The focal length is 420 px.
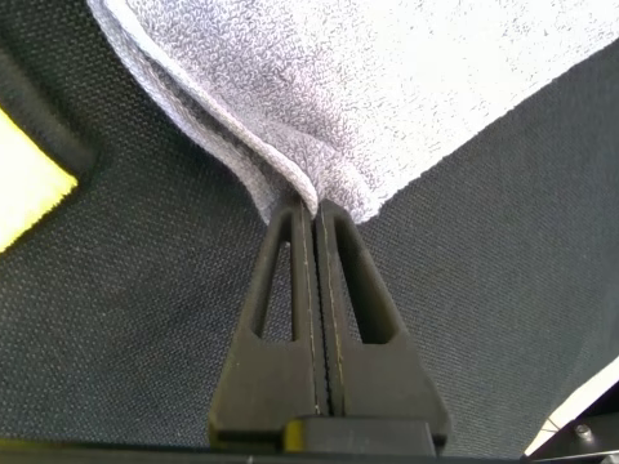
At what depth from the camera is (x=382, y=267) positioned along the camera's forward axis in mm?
170

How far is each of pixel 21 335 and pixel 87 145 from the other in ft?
0.183

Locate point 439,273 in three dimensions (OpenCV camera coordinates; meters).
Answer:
(0.055, 0.018, 0.187)

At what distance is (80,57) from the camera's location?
0.104 metres

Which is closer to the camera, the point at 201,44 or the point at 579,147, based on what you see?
the point at 201,44

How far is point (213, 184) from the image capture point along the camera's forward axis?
5.09 inches

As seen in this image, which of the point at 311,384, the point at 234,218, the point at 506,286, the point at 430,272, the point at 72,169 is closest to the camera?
the point at 311,384

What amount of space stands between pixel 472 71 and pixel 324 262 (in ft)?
0.365

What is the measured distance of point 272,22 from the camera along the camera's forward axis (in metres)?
0.124

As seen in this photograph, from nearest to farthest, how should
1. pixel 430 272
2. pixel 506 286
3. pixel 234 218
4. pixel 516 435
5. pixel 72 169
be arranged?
pixel 72 169 → pixel 234 218 → pixel 430 272 → pixel 506 286 → pixel 516 435

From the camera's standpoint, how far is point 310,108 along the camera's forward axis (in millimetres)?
135

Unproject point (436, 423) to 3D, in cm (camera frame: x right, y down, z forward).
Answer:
(2.2, 3.4, 7.6)

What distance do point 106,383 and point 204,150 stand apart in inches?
3.06

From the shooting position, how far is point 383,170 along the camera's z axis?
0.155m

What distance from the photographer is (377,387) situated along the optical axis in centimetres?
8.0

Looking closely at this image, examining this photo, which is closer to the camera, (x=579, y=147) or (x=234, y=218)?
(x=234, y=218)

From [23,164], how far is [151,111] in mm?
37

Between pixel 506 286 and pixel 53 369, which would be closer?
pixel 53 369

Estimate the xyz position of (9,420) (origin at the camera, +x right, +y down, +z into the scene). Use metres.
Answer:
(-0.085, 0.054, 0.109)

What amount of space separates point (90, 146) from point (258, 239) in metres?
0.059

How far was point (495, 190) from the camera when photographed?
0.197 meters

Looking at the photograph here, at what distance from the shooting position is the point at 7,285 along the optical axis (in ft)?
0.337

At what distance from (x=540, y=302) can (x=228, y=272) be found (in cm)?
17.6
